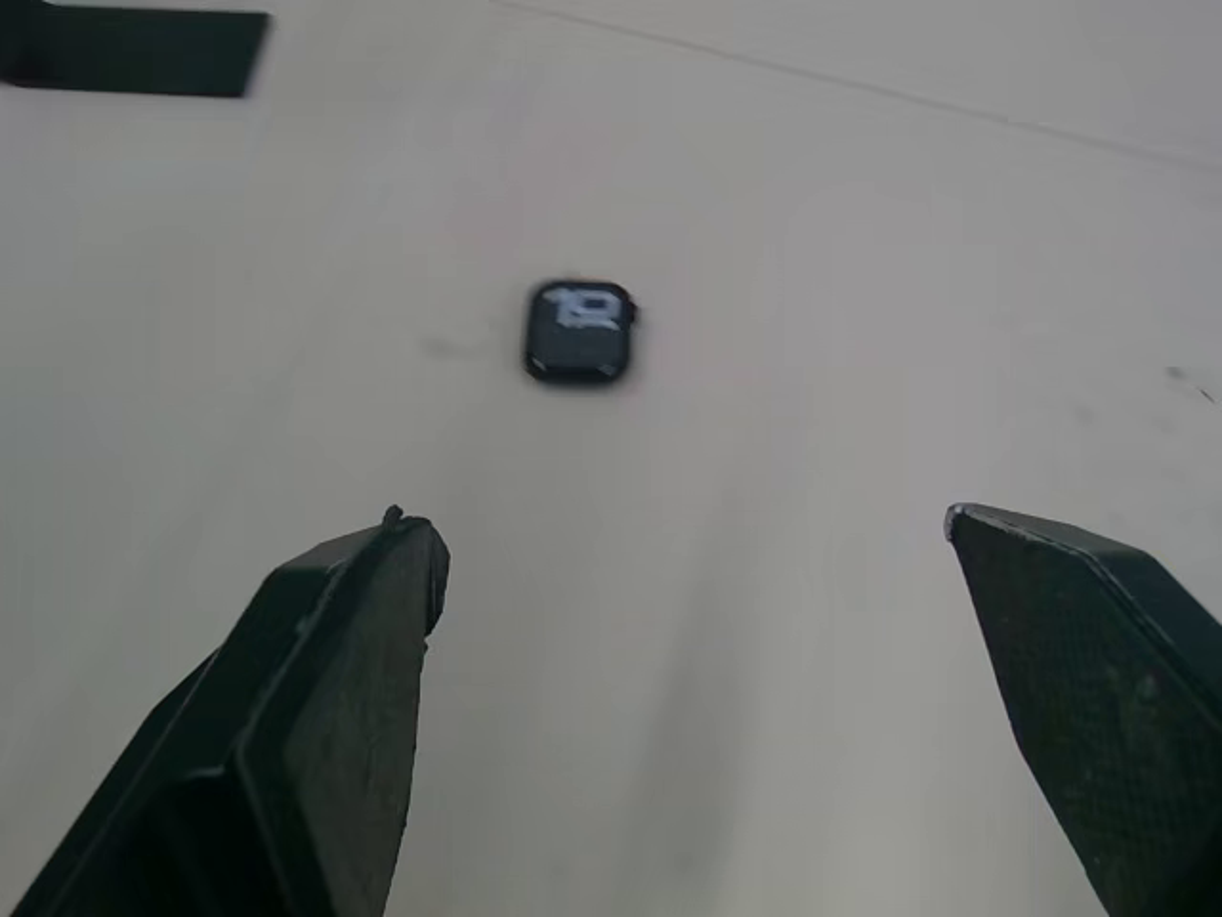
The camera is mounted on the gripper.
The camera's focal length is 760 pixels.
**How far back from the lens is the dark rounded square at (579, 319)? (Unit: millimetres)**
approx. 239 mm

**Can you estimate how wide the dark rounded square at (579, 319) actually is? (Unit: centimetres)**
approx. 3.3 cm

